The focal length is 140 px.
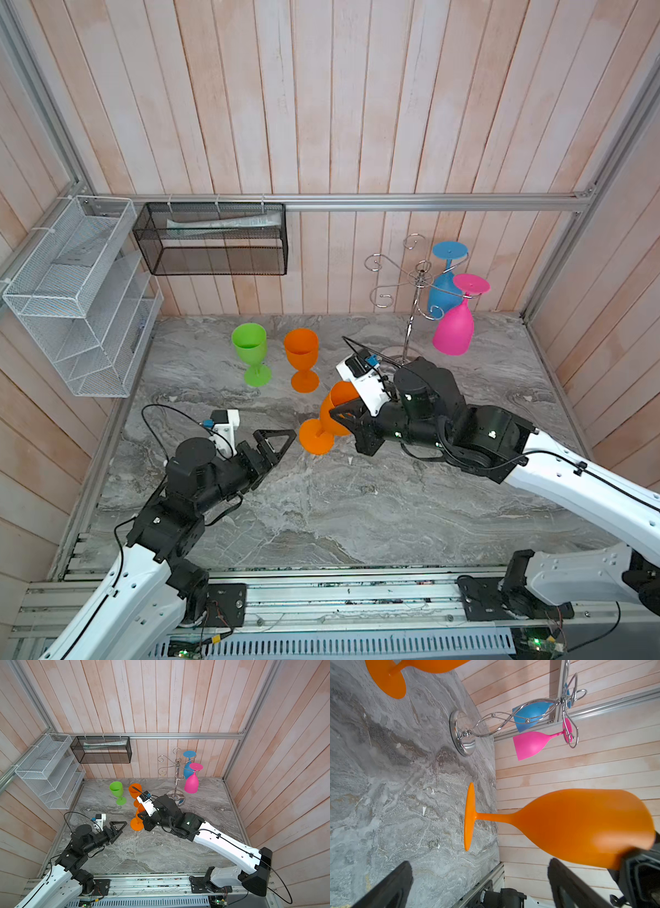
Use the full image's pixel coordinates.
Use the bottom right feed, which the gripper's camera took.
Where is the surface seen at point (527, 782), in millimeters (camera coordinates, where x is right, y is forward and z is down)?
(187, 863, -7)

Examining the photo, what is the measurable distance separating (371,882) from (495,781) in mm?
692

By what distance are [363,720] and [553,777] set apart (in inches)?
32.58

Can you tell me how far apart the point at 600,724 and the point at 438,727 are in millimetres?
837

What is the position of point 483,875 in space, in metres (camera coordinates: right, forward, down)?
(-0.047, 0.531, 0.335)

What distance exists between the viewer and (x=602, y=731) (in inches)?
31.42

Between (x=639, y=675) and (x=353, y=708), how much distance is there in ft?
3.287

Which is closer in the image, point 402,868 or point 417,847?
point 402,868

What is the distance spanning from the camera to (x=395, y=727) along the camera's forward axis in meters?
0.246

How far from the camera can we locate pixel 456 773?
43.1 cm

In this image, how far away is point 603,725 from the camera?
31.55 inches

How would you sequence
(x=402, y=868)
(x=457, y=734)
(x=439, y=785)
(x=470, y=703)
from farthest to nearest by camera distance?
(x=470, y=703)
(x=457, y=734)
(x=439, y=785)
(x=402, y=868)

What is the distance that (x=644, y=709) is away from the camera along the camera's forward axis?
2.496 ft

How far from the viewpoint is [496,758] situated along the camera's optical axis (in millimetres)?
948

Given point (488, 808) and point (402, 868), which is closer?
point (402, 868)

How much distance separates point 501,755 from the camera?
0.940 metres

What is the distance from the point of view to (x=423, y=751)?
308 millimetres
